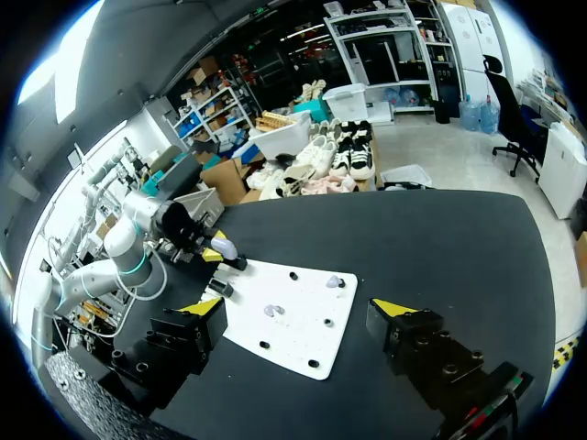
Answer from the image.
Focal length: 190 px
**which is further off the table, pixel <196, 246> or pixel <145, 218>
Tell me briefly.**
It's pixel <145, 218>.

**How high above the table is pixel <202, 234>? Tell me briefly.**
It's 3.4 inches up.

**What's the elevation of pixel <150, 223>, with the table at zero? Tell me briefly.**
It's 7.0 inches up.

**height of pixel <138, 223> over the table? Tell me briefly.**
It's 7.5 inches up.

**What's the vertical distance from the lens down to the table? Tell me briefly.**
The camera is at 10.4 inches.

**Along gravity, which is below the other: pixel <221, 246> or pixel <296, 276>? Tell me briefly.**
Pixel <296, 276> is lower.

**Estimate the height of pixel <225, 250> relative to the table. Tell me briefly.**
It's 2.8 inches up.

